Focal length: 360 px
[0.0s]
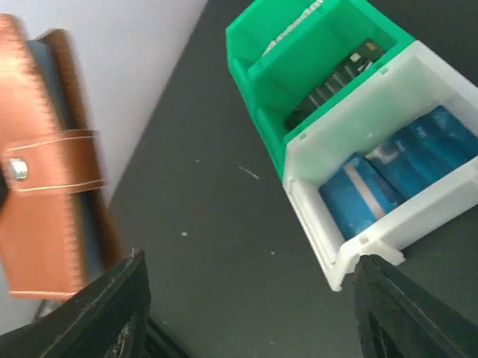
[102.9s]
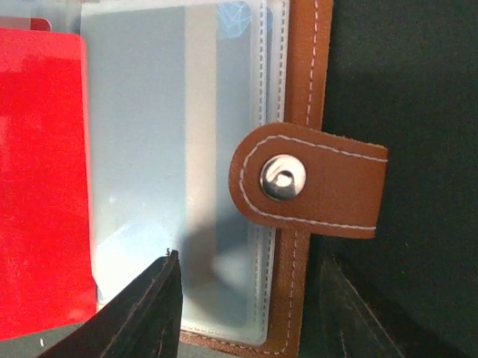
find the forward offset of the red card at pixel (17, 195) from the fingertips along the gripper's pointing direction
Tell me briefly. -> That'd be 0.3in.
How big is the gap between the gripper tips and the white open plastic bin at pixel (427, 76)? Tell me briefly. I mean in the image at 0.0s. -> Close to 10.7in.
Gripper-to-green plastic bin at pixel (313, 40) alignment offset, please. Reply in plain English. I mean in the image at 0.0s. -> 2.8in to the right and 0.3in up to line up with the green plastic bin at pixel (313, 40).
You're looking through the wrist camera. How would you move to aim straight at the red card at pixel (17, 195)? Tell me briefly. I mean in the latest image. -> Slide 2.5in to the left and 0.8in up.
